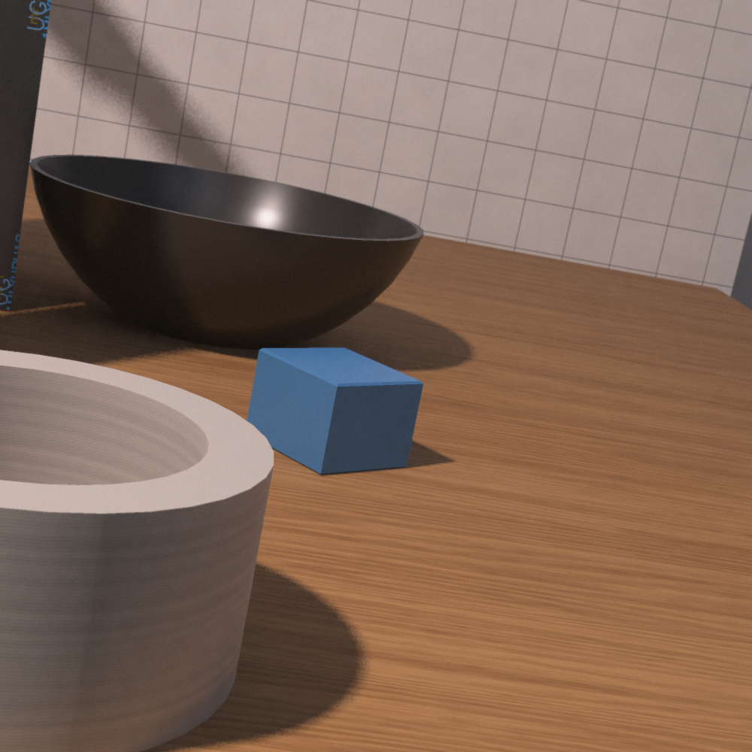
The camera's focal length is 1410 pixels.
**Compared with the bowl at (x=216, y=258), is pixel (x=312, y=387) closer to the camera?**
Yep

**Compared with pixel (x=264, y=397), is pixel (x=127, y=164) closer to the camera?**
Nope

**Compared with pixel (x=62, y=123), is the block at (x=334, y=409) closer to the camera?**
Yep

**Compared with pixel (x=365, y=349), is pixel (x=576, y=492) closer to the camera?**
Yep

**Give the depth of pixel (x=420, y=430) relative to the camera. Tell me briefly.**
20.3 in from the camera.

